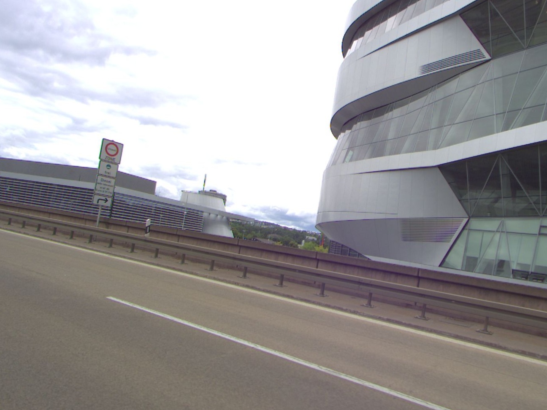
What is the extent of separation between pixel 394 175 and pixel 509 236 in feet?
44.4

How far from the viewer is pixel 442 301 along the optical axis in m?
8.22

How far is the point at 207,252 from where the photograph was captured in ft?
41.4

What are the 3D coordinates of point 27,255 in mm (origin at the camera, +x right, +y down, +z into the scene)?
(-6440, 1333, 11897)

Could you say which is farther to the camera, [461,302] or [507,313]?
[461,302]

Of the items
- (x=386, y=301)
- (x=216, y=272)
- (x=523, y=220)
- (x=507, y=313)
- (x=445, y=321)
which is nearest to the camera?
(x=507, y=313)

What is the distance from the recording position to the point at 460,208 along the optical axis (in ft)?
117

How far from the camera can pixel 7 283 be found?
781 centimetres

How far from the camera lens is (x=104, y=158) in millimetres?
17946

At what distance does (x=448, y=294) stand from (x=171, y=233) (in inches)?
411

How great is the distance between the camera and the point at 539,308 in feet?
26.7

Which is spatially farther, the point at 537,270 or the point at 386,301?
the point at 537,270

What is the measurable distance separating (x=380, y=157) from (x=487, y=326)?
37.8 metres

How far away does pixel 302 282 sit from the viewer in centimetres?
1196

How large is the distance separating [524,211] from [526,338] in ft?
92.4

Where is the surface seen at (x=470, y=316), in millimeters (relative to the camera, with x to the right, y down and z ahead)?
(4527, 2467, 8947)

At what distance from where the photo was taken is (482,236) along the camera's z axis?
34.1m

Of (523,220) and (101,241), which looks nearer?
(101,241)

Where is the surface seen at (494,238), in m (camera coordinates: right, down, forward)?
(18.71, 2.71, 33.21)

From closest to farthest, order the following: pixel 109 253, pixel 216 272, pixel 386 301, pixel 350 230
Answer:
pixel 386 301
pixel 216 272
pixel 109 253
pixel 350 230

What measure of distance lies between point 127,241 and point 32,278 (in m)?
6.44

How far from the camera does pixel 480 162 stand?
111ft

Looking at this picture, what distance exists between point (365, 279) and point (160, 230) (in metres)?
8.49
